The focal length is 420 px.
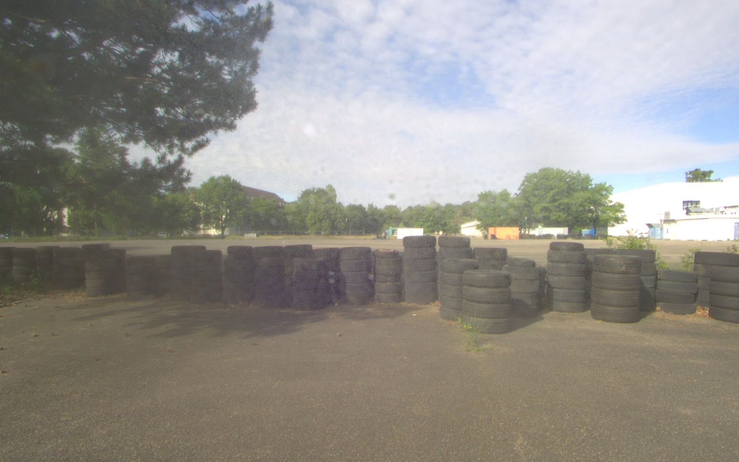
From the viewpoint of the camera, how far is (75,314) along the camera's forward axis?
7323 millimetres

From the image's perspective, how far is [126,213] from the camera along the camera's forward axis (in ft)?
36.3

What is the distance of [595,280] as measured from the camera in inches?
274

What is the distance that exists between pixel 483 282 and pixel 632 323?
2813 millimetres

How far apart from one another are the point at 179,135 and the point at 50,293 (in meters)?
4.77

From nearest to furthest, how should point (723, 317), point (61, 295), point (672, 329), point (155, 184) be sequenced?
point (672, 329) < point (723, 317) < point (61, 295) < point (155, 184)

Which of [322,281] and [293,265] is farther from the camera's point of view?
[293,265]

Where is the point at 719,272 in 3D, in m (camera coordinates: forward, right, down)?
(7.26, 5.91, 0.68)

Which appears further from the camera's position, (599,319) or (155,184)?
(155,184)

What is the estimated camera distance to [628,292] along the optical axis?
6639 mm

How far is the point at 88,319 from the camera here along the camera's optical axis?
6.87 metres

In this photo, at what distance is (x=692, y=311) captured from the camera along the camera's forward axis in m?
7.62

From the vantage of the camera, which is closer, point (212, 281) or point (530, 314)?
point (530, 314)

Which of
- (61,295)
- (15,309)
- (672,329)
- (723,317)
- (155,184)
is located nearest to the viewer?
(672,329)

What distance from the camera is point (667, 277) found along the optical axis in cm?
784

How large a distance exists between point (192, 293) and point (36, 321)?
107 inches

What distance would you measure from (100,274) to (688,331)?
37.7 feet

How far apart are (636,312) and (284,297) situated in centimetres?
598

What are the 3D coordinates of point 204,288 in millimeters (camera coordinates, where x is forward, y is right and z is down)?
(8702, -3479, 1162)

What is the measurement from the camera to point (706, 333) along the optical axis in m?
6.26

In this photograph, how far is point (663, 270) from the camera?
7.97 meters

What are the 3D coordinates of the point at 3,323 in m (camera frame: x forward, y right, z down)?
(6.55, -5.90, 1.43)

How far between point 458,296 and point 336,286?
2.79 metres
